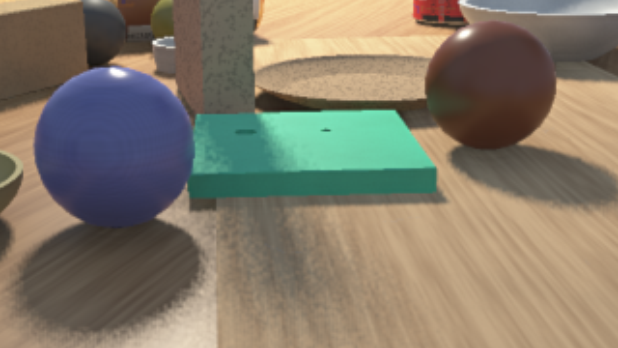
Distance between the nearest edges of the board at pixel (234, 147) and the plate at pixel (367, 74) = 13 mm
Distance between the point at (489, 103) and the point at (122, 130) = 167 mm
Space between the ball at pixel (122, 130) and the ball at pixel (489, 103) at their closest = 123 mm
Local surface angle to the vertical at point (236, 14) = 0°
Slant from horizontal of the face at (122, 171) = 89°
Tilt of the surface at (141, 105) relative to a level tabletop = 47°
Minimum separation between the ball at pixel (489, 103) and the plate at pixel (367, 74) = 28 mm
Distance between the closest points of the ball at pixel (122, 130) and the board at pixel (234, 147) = 11 mm
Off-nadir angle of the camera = 73°
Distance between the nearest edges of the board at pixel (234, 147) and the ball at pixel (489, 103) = 12 mm
